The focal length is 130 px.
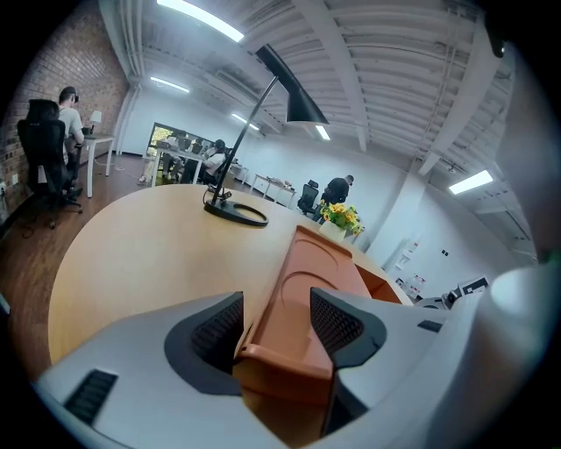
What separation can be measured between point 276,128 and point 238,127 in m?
1.469

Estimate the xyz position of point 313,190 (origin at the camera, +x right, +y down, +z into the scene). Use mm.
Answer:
(863, -897, 3492)

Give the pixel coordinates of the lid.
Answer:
[311,275]

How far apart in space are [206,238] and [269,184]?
441.3 centimetres

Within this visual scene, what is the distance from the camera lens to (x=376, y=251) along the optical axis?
2.913 meters

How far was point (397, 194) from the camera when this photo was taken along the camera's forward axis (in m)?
2.634

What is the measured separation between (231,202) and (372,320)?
1.566 feet

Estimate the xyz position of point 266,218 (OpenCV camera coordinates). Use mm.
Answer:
(-58, -17, 480)

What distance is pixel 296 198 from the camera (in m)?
4.112

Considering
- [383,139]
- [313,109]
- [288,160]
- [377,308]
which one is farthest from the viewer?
[288,160]

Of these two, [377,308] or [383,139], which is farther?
[383,139]

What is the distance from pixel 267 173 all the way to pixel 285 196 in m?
1.220

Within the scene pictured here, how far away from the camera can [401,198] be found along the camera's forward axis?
8.214ft

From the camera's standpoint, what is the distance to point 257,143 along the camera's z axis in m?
4.868

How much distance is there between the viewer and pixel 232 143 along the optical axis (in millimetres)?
4430

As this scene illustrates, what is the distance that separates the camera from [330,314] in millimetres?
79

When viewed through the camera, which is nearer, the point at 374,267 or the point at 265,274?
the point at 265,274

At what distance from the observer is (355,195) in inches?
126.17
